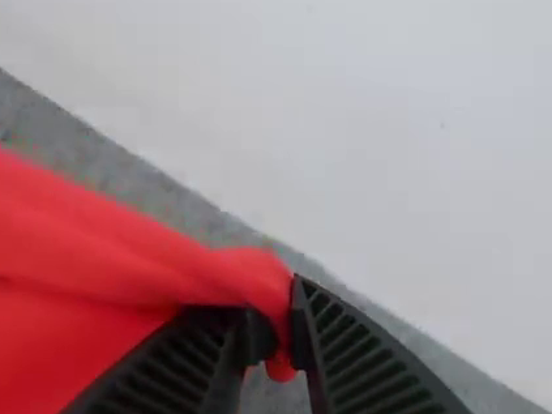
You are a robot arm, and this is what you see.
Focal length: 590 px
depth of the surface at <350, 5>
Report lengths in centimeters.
Approximately 25.5 centimeters.

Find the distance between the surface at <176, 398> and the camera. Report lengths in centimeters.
Somewhere near 9.4 centimeters.

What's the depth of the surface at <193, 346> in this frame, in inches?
4.3 inches from the camera.

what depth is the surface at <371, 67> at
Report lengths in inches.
Somewhere near 10.6 inches.

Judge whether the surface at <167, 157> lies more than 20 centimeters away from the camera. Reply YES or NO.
YES

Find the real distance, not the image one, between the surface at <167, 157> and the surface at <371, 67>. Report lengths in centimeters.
It comes to 12.3 centimeters.

